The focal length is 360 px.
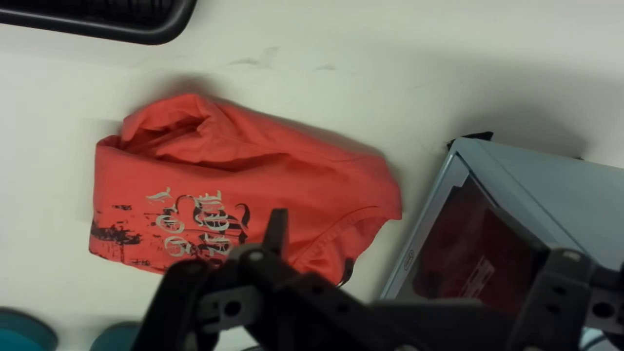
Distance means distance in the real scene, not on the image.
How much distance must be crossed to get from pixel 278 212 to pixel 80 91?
10.71 inches

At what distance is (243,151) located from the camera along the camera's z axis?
33.4 cm

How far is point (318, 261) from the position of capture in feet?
1.311

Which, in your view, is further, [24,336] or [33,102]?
[24,336]

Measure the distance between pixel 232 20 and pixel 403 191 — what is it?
243mm

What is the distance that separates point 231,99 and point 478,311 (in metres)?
0.287

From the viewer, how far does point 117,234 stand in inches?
13.72

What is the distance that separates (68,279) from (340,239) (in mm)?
338

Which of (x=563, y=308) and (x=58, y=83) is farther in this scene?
(x=58, y=83)

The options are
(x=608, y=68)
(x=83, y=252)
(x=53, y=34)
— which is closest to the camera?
(x=53, y=34)

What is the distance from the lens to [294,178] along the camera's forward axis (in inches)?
13.68

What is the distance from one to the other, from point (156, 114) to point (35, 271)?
0.946 feet

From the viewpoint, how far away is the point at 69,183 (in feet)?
1.208

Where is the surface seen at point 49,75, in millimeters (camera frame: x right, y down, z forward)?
(-229, -88, 310)

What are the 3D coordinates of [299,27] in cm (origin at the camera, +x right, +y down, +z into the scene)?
(-1.2, -12.6, 30.1)

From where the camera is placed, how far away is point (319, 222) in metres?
0.374

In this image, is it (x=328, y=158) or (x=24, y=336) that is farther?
(x=24, y=336)

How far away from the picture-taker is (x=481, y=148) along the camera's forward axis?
0.314 m

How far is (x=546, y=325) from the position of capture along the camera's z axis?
3.06 inches

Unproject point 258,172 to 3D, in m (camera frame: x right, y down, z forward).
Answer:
(-0.052, -0.004, 0.334)

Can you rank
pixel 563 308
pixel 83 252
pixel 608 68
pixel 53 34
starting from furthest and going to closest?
1. pixel 83 252
2. pixel 608 68
3. pixel 53 34
4. pixel 563 308

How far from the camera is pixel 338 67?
32.1 cm

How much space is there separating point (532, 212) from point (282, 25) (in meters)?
0.235
